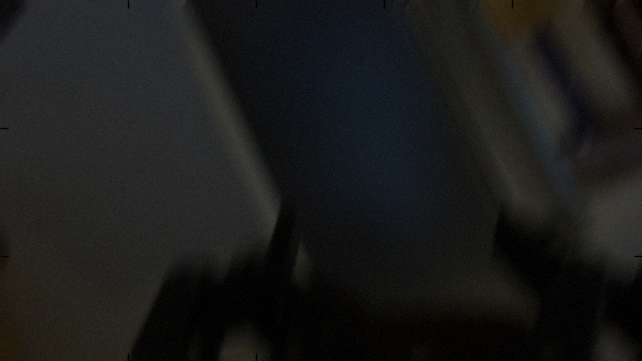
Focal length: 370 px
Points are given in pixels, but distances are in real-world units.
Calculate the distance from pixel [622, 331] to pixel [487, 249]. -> Approx. 28.5cm.
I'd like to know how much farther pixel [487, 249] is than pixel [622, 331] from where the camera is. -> Approx. 27.3cm.
